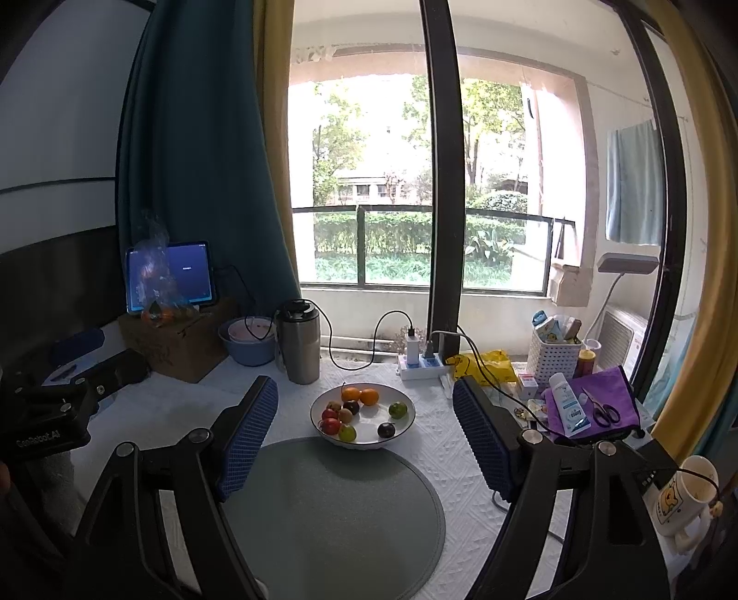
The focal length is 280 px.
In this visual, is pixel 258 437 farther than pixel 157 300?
No

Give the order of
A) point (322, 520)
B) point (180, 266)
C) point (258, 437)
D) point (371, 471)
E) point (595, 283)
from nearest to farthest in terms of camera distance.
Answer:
point (258, 437), point (322, 520), point (371, 471), point (180, 266), point (595, 283)

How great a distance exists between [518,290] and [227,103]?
7.281 feet

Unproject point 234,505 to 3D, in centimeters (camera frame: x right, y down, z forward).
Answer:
(-17.3, 26.9, 27.3)

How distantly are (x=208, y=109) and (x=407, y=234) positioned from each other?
1641 mm

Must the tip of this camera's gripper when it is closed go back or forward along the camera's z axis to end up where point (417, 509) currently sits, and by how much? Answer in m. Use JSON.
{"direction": "forward", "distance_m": 0.156}

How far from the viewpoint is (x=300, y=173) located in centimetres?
183.6

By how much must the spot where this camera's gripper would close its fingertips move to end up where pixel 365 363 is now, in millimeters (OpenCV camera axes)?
(-1, 110, 532)

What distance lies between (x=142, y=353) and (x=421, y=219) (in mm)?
1840

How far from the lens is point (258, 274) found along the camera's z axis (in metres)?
0.680

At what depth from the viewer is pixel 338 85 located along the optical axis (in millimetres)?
1477

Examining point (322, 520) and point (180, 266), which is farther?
point (180, 266)

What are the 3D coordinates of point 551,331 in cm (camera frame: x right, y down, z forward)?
(37.2, 5.9, 47.7)

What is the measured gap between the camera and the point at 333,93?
4.935 feet

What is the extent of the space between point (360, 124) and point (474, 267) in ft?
4.324

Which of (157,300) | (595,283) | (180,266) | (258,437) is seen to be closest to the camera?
(258,437)

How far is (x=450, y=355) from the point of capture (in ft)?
1.927

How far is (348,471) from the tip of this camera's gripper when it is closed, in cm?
30.6

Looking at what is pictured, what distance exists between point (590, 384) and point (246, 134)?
2.784 feet

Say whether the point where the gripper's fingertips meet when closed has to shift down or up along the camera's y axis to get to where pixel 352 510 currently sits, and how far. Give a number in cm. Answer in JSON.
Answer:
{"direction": "down", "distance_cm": 22.7}

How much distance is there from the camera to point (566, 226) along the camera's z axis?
179.3 cm

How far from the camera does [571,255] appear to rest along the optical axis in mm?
1794

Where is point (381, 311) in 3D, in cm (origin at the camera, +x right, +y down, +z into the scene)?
(12.4, 7.4, 213.3)

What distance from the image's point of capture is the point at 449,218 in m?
0.601

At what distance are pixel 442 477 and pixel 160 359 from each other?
624mm

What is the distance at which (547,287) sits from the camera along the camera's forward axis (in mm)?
1959
